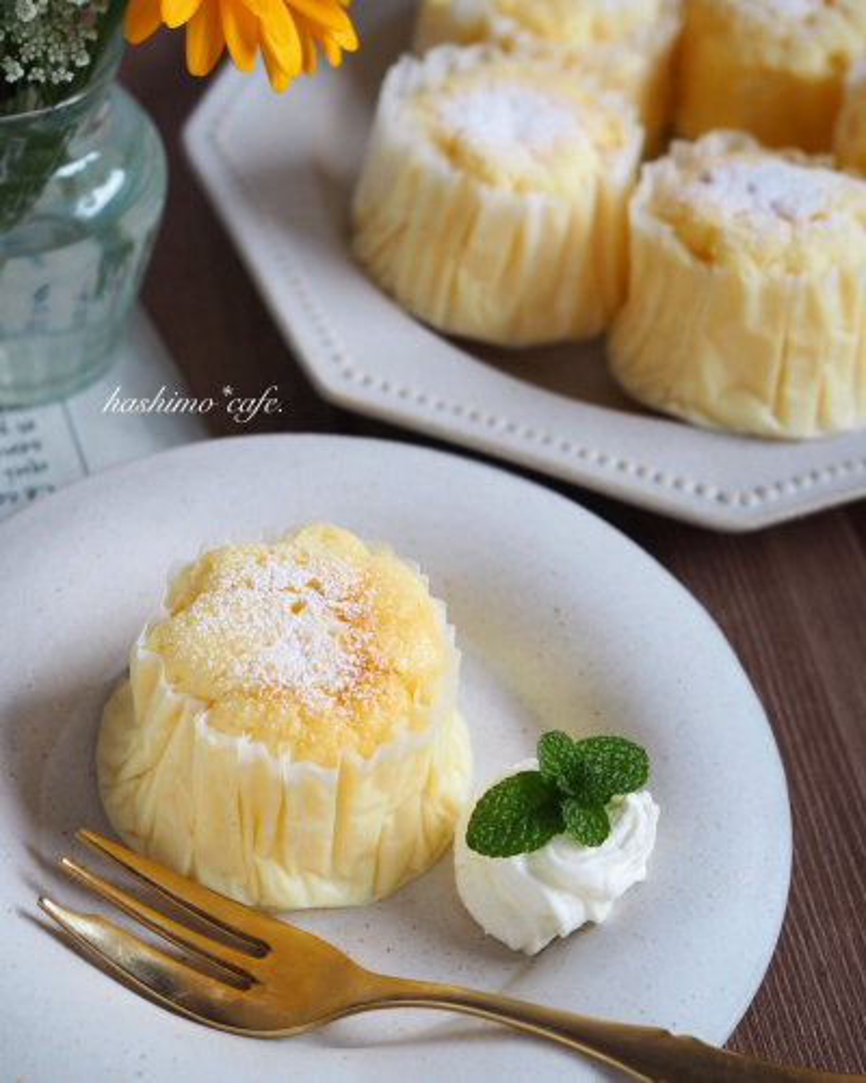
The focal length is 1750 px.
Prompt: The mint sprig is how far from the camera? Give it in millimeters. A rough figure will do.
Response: ~308 mm.

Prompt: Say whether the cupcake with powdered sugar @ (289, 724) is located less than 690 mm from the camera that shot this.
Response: Yes.

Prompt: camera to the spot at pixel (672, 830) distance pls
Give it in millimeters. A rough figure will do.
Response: ~316 mm.

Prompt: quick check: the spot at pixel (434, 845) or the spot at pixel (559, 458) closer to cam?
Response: The spot at pixel (434, 845).

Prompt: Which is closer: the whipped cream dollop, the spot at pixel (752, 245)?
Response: The whipped cream dollop.

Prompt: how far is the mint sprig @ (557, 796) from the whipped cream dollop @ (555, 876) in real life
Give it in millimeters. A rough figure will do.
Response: ~15 mm.

